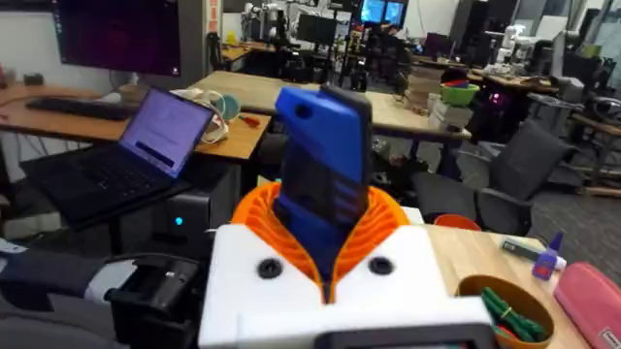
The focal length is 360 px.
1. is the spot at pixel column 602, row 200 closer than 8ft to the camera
No.
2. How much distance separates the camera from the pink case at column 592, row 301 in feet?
Somewhere near 2.1ft.
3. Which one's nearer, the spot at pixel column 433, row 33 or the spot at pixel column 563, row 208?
The spot at pixel column 563, row 208 sits closer.
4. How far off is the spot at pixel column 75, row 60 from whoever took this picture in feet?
I'd say 5.6ft.
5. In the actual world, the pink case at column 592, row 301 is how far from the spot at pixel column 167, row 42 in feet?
Close to 5.7ft.
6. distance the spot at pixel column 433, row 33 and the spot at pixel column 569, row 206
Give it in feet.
About 11.7ft.
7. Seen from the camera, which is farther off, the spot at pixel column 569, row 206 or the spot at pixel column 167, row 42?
My answer is the spot at pixel column 569, row 206.
